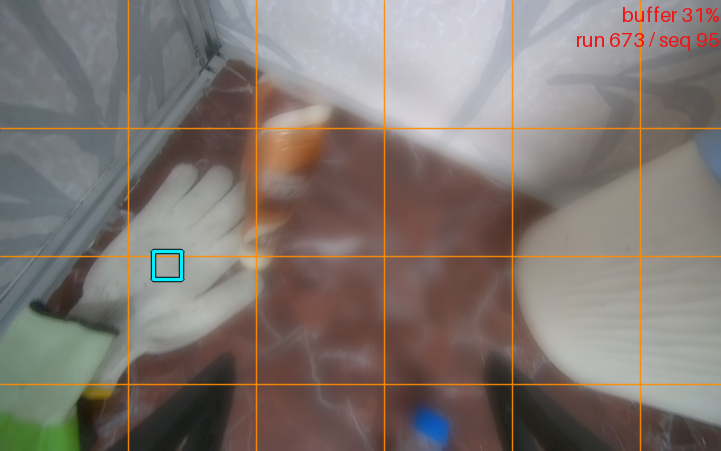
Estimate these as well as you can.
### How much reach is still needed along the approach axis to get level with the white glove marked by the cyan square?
roughly 0.146 metres

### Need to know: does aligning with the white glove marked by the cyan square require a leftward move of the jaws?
yep

